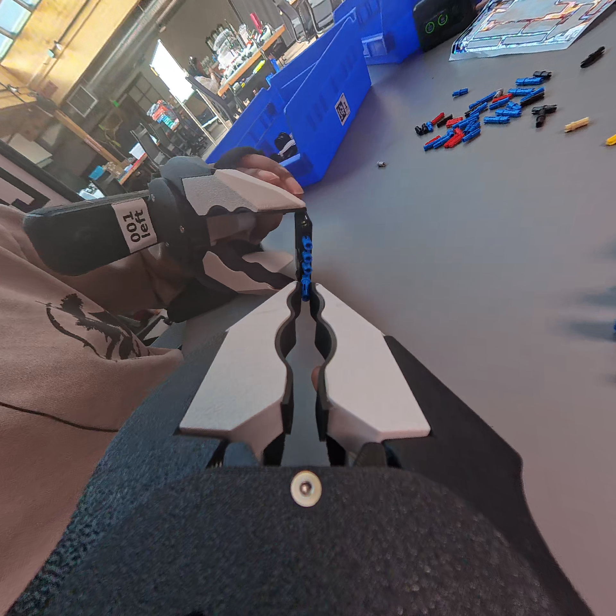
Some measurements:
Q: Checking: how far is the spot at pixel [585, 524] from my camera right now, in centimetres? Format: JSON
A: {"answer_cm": 10.1}
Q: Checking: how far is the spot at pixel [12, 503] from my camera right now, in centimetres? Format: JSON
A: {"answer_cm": 16.1}
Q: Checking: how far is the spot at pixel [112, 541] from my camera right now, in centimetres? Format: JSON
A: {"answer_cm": 4.3}
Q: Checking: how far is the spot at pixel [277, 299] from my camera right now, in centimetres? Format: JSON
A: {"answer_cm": 11.5}
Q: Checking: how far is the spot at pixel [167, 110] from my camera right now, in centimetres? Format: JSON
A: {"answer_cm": 456.1}
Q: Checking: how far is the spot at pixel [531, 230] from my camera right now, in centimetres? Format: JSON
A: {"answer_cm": 17.3}
